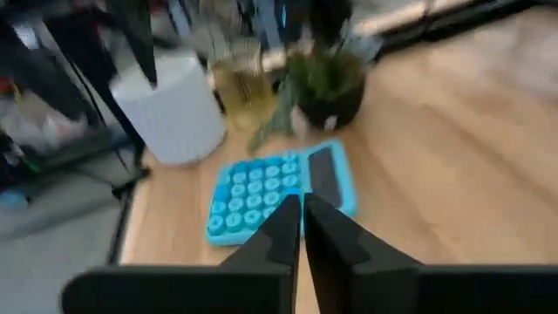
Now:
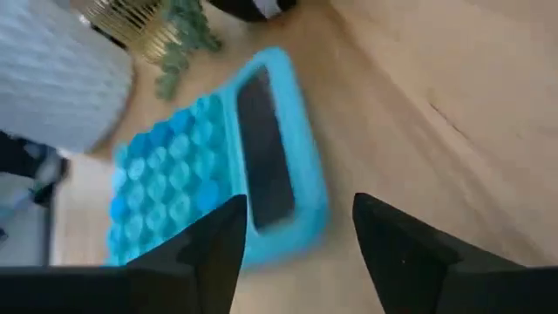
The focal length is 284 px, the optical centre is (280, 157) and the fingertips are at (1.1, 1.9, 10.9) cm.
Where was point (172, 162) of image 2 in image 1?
[266, 177]
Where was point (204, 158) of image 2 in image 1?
[289, 178]
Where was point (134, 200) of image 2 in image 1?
[236, 192]
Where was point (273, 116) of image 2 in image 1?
[334, 167]
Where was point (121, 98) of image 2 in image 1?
[216, 142]
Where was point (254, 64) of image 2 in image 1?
[323, 145]
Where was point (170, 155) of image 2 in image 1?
[265, 174]
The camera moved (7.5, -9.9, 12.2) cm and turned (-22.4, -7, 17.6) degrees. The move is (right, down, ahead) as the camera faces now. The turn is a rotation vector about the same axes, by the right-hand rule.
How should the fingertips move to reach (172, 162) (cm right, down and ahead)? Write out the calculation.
In image 1: (266, 177)
Lens distortion: small
Corrected for the turn = (266, 177) rotated by (22.4, 7, -17.6) degrees = (290, 62)
Shift in x = 290 − 172 = 118 px
Pixels from centre = 290 − 280 = 10 px
Depth = (focal length × move right − pixels from centre × move ahead) ÷ shift = (284 × 7.5 − 10 × 12.2) ÷ 118 = (2130 − 122) ÷ 118 = 2008 ÷ 118 = 17.0 cm
Right of the camera = (x − centre x) × depth ÷ focal length = (172 − 280) × 17.0 ÷ 284 = -6.5 cm
Down from the camera = (y − centre y) × depth ÷ focal length = (162 − 157) × 17.0 ÷ 284 = 0.3 cm
Offset = (right, down, depth) − fingertips = (-6.5, 0.3, 17.0) − (1.1, 1.9, 10.9) = (-7.6, -1.6, 6.1) cm
Between the fingers? no
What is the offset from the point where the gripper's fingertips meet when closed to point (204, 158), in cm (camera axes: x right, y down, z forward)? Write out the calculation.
In image 1: (289, 178)
Lens distortion: small
Corrected for the turn = (289, 178) rotated by (22.4, 7, -17.6) degrees = (314, 55)
Shift in x = 314 − 204 = 110 px
Pixels from centre = 314 − 280 = 34 px
Depth = (focal length × move right − pixels from centre × move ahead) ÷ shift = (284 × 7.5 − 34 × 12.2) ÷ 110 = (2130 − 414.8) ÷ 110 = 1715.2 ÷ 110 = 15.6 cm
Right of the camera = (x − centre x) × depth ÷ focal length = (204 − 280) × 15.6 ÷ 284 = -4.2 cm
Down from the camera = (y − centre y) × depth ÷ focal length = (158 − 157) × 15.6 ÷ 284 = 0.1 cm
Offset = (right, down, depth) − fingertips = (-4.2, 0.1, 15.6) − (1.1, 1.9, 10.9) = (-5.3, -1.8, 4.7) cm
Between the fingers? no
